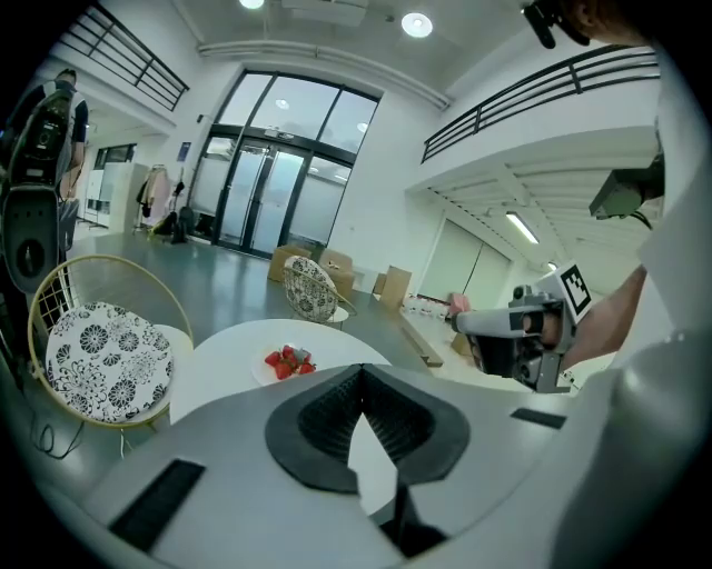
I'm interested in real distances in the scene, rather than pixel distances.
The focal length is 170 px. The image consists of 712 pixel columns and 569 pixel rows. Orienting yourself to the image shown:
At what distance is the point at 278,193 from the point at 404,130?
2240 millimetres

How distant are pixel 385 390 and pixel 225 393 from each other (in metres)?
0.240

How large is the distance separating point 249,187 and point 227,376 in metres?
3.409

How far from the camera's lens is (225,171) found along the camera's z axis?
2.195 meters

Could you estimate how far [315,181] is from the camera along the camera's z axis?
2603 millimetres

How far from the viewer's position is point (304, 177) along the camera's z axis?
100.09 inches

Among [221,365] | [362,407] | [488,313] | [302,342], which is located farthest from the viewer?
[302,342]

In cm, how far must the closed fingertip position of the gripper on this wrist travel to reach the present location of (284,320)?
32.9

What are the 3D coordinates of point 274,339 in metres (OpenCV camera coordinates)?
(-0.170, 0.111, 0.311)

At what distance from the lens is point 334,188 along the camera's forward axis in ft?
8.833

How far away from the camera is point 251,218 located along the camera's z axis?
8.737 feet

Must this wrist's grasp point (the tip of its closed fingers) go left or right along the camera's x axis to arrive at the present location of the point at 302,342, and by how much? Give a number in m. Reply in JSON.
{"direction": "left", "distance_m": 0.125}

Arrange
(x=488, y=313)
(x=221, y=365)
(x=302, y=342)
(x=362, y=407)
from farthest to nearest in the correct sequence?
(x=302, y=342), (x=221, y=365), (x=488, y=313), (x=362, y=407)

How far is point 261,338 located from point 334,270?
18.30 inches

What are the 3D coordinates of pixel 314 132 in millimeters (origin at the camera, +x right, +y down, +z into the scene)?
(-750, -2597, 2251)

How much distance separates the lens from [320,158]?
2.475 metres

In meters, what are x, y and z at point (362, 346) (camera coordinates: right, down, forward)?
(0.009, 0.146, 0.384)

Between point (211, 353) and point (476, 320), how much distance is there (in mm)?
390

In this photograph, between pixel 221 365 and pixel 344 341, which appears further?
pixel 344 341

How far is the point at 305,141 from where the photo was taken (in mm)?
2281

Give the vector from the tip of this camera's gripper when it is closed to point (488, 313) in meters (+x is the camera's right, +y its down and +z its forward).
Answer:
(0.132, -0.022, 0.043)

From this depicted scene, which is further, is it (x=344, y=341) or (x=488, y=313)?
(x=344, y=341)

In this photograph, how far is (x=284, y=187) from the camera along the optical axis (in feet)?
8.450

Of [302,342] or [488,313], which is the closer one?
[488,313]

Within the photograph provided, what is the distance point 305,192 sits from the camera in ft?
8.654

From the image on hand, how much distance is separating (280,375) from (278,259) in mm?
610
